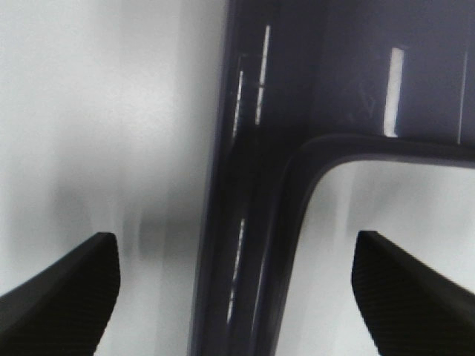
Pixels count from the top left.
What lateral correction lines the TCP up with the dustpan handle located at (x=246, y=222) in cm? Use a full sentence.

The horizontal offset in the image from the tool tip to the dustpan handle located at (x=246, y=222) is 0.5 cm to the right.

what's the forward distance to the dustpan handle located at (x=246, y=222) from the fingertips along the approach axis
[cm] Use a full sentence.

The gripper's remaining advance to be level with the dustpan handle located at (x=246, y=222) is 3.3 cm.

